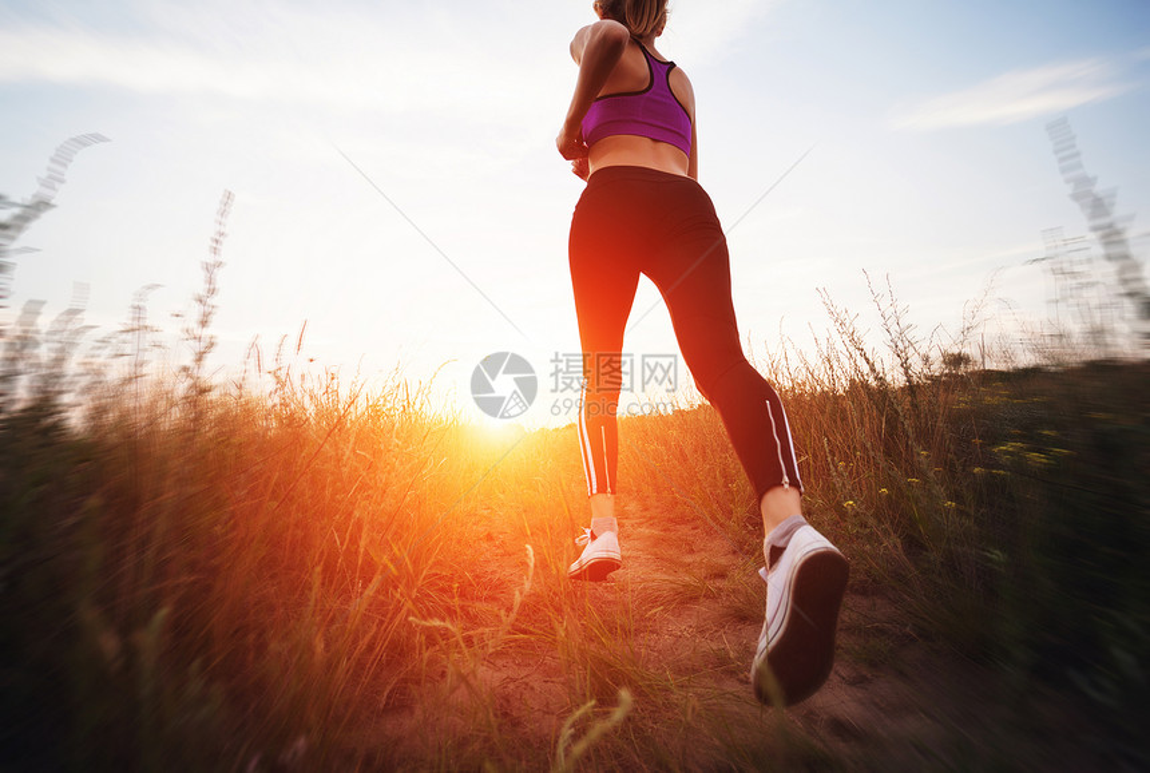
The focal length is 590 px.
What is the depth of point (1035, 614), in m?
0.97
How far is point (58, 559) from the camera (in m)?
0.83
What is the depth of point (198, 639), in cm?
87.1
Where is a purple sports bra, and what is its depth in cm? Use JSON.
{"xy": [642, 111], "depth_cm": 133.8}
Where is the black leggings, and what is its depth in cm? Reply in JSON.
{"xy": [694, 302], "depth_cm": 116.6}
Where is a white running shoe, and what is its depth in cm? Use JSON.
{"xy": [798, 619], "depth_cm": 86.9}
